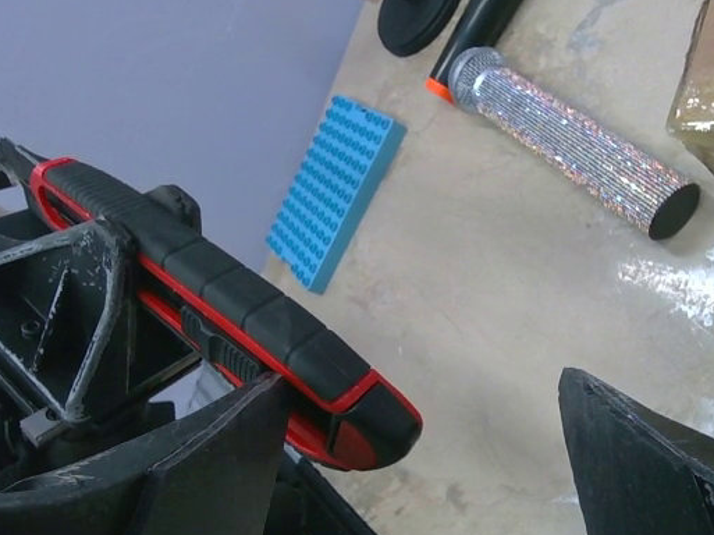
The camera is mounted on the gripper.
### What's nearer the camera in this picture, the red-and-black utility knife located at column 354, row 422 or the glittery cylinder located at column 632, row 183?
the red-and-black utility knife

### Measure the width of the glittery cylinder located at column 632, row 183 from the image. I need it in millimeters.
around 36 millimeters

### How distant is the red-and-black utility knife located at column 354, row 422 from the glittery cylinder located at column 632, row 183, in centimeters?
around 24.5 centimeters

